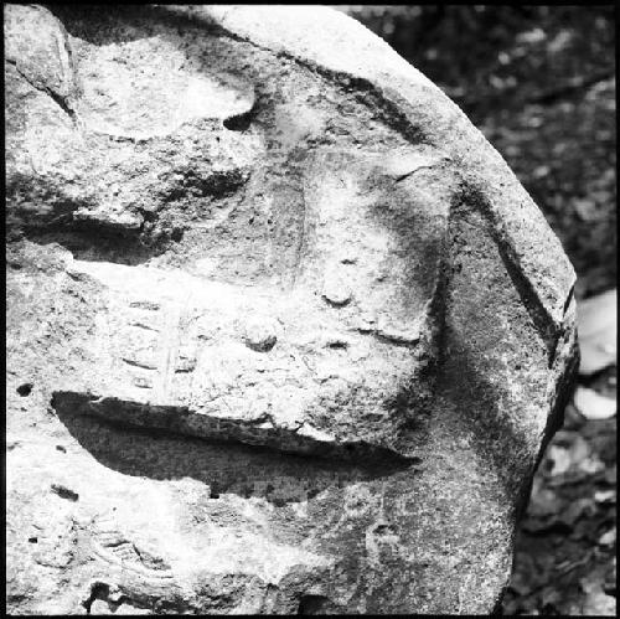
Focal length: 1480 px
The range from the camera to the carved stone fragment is 1.46 m.
